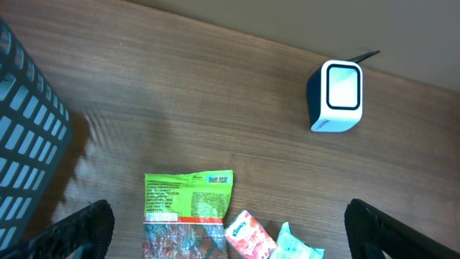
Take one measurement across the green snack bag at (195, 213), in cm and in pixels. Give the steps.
True size ≈ 12.1 cm
Opposite edges: (144, 213), (224, 214)
Apparent size = sqrt((224 - 144)^2 + (214 - 213)^2) = 80 px
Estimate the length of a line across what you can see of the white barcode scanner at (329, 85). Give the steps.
True size ≈ 10.3 cm
Opposite edges: (308, 80), (362, 95)
Apparent size = sqrt((362 - 308)^2 + (95 - 80)^2) = 56 px
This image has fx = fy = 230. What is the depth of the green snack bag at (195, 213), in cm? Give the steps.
Distance from the camera = focal length * true size / apparent size = 230 * 12.1 / 80 = 34.8 cm
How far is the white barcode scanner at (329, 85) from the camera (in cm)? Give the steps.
Distance from the camera = focal length * true size / apparent size = 230 * 10.3 / 56 = 42.3 cm
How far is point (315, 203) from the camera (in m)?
0.427
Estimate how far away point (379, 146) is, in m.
0.498
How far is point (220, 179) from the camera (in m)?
0.387
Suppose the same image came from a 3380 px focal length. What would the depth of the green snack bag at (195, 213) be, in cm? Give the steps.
Distance from the camera = focal length * true size / apparent size = 3380 * 12.1 / 80 = 511.2 cm
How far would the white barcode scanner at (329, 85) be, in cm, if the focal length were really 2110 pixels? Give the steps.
Distance from the camera = focal length * true size / apparent size = 2110 * 10.3 / 56 = 388.1 cm
